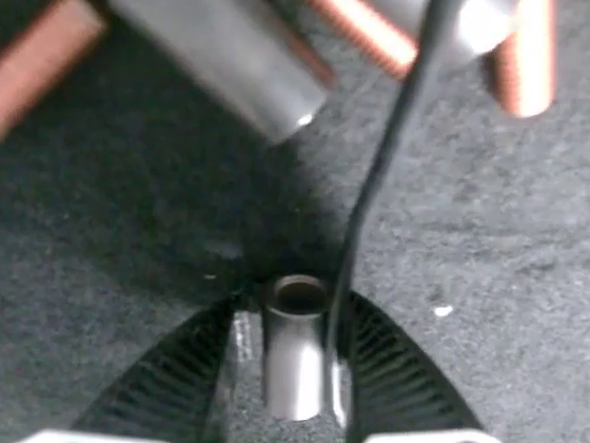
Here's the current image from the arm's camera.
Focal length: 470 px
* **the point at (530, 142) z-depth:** 13.7 cm
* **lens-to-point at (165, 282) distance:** 15.5 cm
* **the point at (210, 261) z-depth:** 15.2 cm
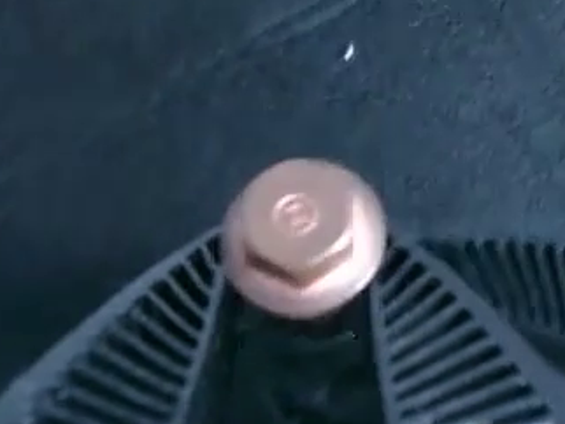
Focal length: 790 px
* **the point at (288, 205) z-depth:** 11.4 cm
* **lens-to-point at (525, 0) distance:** 27.2 cm
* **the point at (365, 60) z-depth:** 27.2 cm
